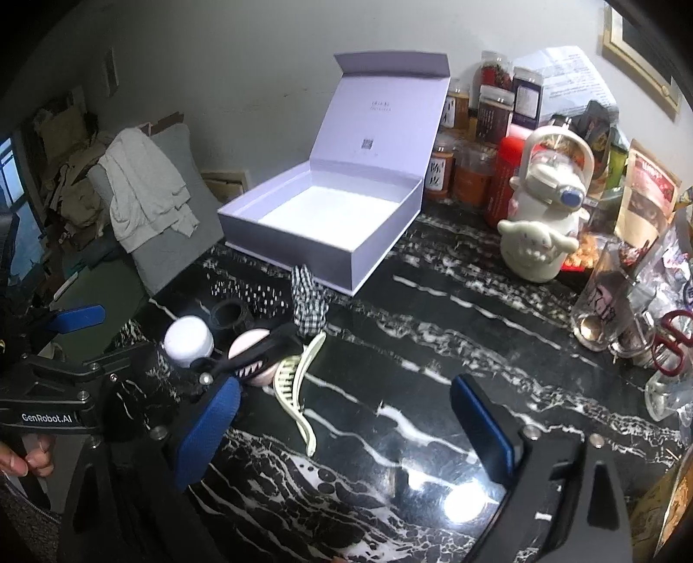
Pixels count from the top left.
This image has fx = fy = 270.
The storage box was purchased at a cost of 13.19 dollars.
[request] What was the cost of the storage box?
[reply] The storage box cost 13.19 dollars.
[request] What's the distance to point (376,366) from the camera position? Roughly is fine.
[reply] 232 millimeters
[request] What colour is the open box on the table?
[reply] The open box is light purple with a white interior.
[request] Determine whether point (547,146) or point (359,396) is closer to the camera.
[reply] point (359,396)
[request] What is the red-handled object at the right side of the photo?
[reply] A pair of scissors
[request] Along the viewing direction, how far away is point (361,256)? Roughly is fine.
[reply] 273 millimeters
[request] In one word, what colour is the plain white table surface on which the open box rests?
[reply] Black
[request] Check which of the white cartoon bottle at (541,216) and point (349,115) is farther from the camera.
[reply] point (349,115)
